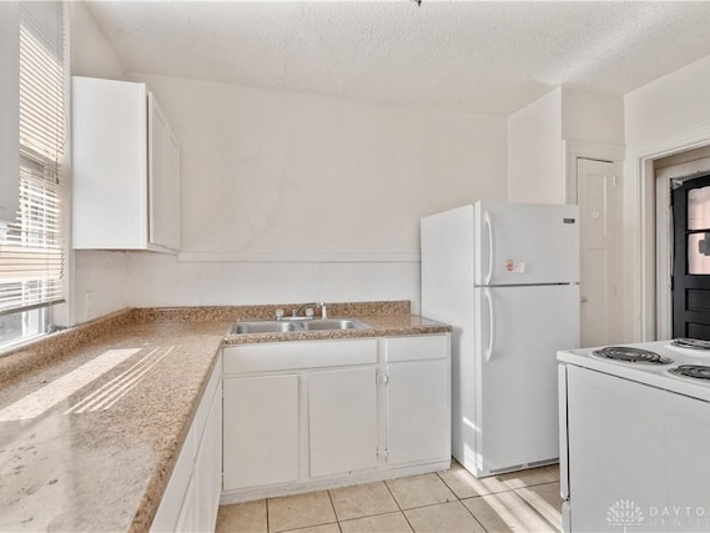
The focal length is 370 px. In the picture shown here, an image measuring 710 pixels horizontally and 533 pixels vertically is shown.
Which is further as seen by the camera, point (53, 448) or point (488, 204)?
point (488, 204)

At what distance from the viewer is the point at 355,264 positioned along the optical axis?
2.79 metres

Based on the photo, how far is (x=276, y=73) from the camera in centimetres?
242

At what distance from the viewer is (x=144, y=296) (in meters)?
2.42

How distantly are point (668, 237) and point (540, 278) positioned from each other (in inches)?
53.6

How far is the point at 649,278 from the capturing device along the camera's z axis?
276 centimetres

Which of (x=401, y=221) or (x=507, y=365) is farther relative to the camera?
(x=401, y=221)

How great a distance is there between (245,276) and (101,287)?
0.85 m

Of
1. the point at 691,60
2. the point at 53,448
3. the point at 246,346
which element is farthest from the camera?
the point at 691,60

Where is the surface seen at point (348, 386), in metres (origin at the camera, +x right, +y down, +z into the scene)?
(-0.04, 0.68, 2.12)

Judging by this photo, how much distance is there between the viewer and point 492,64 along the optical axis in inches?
92.9

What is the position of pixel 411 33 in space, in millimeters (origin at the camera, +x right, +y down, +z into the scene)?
(300, -1259, 2028)

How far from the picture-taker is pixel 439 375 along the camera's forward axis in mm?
2270

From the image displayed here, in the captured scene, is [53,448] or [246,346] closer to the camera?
[53,448]

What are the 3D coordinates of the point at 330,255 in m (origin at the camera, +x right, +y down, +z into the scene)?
(-0.19, -0.08, 2.73)

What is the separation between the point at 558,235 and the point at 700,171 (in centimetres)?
136

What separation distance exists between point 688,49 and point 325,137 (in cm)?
224

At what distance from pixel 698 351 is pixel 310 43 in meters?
2.39

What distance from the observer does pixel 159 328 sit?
7.14 feet

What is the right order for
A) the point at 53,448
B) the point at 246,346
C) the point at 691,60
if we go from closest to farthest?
the point at 53,448
the point at 246,346
the point at 691,60

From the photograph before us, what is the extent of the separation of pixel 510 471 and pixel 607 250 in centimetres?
169

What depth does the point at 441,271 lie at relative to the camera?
2565 millimetres

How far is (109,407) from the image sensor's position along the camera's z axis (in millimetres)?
977
